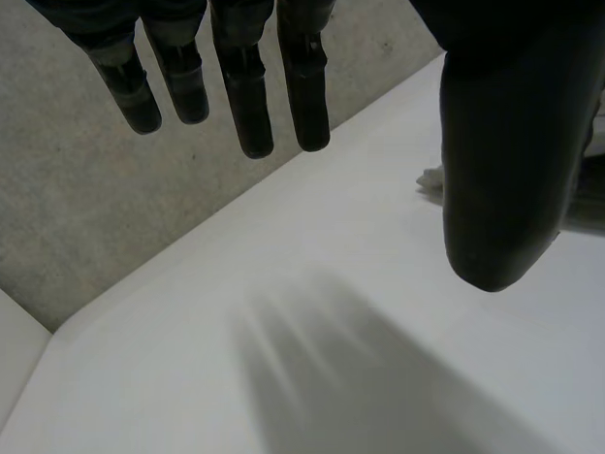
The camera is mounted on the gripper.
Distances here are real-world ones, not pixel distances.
spatial distance the spot at <108, 396> to the spot at <130, 287>: 0.26 m
the spot at <92, 73> or the spot at <108, 396> nearer camera: the spot at <108, 396>
the spot at <130, 287> or the spot at <74, 394> nearer camera: the spot at <74, 394>
shallower of the spot at <54, 131> and the spot at <148, 319>: the spot at <148, 319>
